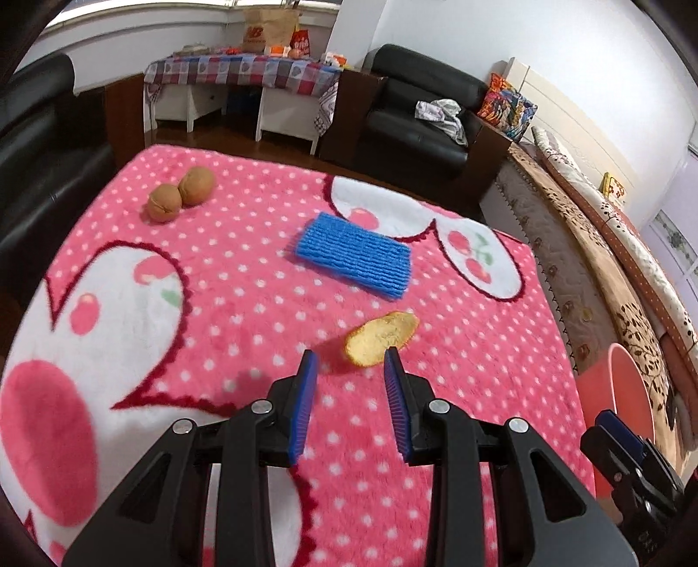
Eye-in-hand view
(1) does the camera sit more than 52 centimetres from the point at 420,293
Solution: no
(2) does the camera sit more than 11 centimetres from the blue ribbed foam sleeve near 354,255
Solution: yes
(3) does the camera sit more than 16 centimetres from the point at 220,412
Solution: no
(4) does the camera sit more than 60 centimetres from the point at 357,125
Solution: yes
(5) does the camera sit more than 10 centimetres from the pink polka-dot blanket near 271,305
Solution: yes
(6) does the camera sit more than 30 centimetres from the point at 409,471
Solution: no
